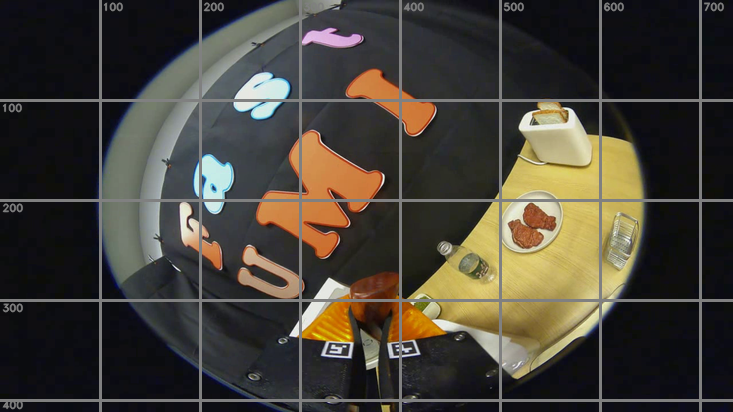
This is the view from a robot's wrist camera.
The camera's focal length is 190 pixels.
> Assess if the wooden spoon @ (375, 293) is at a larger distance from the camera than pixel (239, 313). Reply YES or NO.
NO
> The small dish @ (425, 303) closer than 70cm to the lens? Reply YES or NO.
YES
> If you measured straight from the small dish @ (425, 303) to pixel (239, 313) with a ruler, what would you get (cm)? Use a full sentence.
distance from the small dish @ (425, 303) to pixel (239, 313) is roughly 89.8cm
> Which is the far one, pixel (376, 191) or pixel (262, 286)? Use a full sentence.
Comparing how far pixel (376, 191) and pixel (262, 286) are from the camera, the farther is pixel (262, 286).
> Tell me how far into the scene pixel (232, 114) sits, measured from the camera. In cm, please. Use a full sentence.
From the look of it, pixel (232, 114) is 42.6cm from the camera.
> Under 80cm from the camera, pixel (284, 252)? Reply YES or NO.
YES
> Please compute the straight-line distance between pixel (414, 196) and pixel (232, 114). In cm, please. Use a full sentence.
Taking depth into account, pixel (414, 196) and pixel (232, 114) are 71.9cm apart.
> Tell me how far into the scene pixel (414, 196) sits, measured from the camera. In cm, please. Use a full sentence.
Pixel (414, 196) sits 55.9cm from the camera.
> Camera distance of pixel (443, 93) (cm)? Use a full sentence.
Seen from the camera, pixel (443, 93) lies at a depth of 46.5cm.
